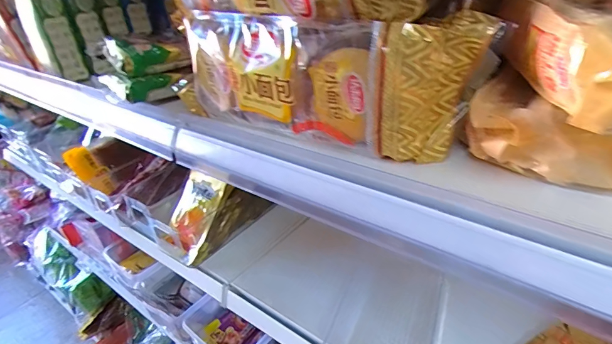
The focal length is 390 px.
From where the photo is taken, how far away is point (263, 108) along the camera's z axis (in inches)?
13.59

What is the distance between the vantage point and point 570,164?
9.48 inches

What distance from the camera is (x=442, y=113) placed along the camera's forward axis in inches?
11.40

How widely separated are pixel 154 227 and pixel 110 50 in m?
0.267

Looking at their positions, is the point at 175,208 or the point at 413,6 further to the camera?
the point at 175,208

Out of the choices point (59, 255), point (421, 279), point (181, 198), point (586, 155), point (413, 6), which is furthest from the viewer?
point (59, 255)

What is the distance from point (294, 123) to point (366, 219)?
0.101 metres

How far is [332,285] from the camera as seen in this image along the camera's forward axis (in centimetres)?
52.9

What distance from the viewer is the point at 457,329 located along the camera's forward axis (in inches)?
17.61

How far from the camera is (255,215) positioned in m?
0.662

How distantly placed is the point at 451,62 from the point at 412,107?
39 mm

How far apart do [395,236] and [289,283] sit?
268mm

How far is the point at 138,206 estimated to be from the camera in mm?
619

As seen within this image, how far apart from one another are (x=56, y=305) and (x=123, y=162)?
114.7 centimetres

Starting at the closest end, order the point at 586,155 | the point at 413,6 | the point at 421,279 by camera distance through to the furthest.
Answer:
the point at 586,155
the point at 413,6
the point at 421,279

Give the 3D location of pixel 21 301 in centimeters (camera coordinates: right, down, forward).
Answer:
(-119.7, 54.5, 163.5)

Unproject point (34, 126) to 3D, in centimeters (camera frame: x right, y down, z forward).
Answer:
(-73.6, -12.3, 105.1)

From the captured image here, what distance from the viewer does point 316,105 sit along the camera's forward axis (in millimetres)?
312

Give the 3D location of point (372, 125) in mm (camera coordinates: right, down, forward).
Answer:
(49, -34, 284)

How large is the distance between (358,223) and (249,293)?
272 mm

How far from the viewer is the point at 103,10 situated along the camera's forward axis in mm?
578

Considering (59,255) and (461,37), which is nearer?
(461,37)

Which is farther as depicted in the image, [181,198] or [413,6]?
[181,198]
